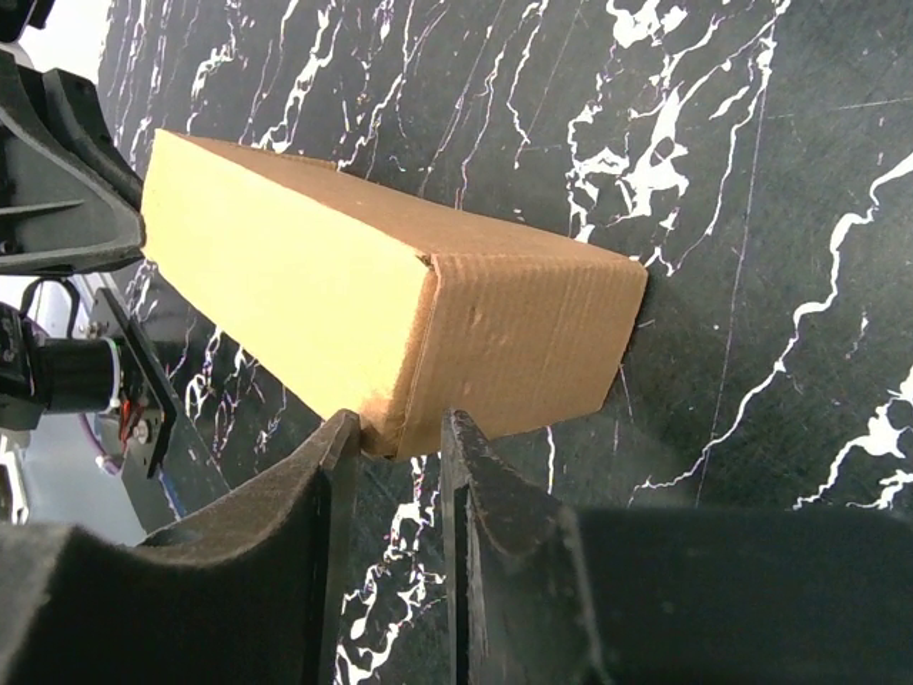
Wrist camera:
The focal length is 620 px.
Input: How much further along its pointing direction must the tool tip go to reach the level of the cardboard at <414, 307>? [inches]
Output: Along where the gripper points, the separation between its tips and the cardboard at <414, 307> is 0.5 inches.
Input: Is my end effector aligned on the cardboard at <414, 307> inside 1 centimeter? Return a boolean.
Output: False
